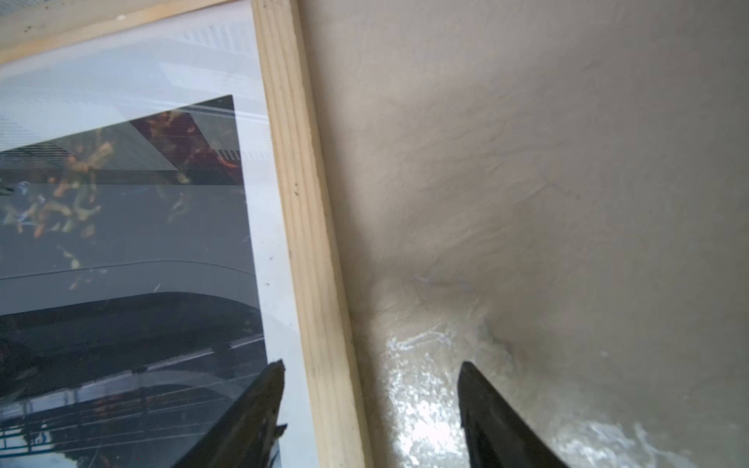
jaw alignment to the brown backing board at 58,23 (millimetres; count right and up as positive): -204, 124
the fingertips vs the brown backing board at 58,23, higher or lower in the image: lower
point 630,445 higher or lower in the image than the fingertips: lower
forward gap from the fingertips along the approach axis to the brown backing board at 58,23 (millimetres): 154
